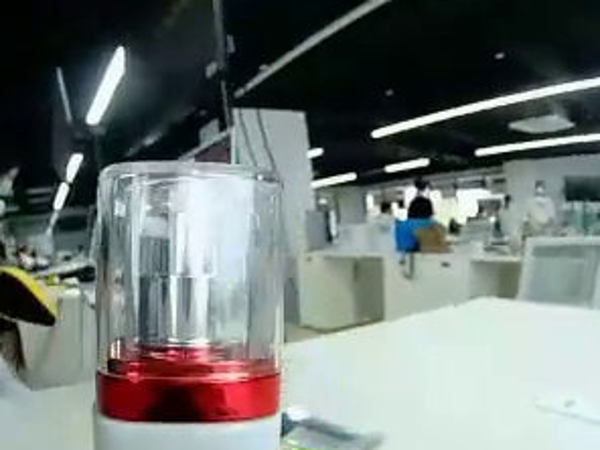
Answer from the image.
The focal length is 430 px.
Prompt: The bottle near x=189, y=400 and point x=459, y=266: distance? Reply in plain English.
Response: The estimated distance from point x=459, y=266 to the bottle near x=189, y=400 is 2.7 metres.

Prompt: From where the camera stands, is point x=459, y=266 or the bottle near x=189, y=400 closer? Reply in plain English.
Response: Point x=459, y=266 and the bottle near x=189, y=400 differ in depth, and the closer of them is the bottle near x=189, y=400.

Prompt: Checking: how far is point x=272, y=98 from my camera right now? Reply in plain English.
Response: The estimated depth of point x=272, y=98 from the camera is 5.1 metres.

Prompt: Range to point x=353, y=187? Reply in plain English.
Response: In this image, the depth of point x=353, y=187 is roughly 6.0 metres.

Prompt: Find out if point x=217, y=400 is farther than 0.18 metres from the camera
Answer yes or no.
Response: No

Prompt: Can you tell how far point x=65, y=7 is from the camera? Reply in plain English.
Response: Looking through the camera, point x=65, y=7 is about 2.5 metres away.

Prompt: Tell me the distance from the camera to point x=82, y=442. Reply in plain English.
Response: The camera's distance to point x=82, y=442 comes out to 0.3 metres.

